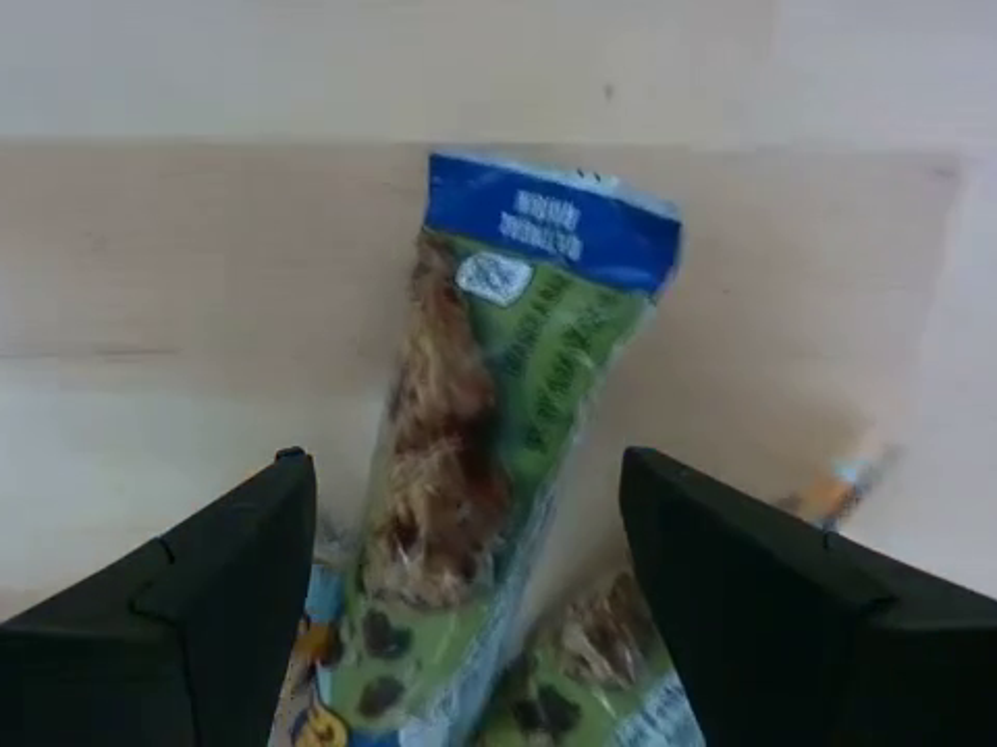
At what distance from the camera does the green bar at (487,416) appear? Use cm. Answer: 9.4 centimeters.
